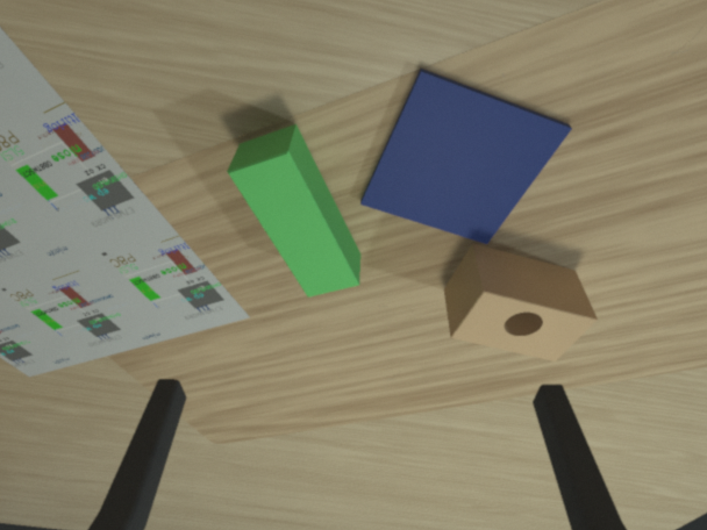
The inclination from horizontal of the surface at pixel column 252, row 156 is 90 degrees.
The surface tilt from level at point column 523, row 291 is 90 degrees.
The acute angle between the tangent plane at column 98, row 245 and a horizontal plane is 0 degrees.
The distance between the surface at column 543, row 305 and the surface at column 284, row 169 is 14.8 centimetres.
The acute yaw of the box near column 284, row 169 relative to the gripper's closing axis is 69 degrees.
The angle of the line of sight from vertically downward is 44 degrees.
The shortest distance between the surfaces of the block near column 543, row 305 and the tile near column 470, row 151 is 0.5 centimetres.
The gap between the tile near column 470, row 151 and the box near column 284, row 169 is 1.3 centimetres.
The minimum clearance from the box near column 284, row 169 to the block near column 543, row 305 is 5.7 centimetres.
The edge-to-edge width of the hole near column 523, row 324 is 2.0 centimetres.
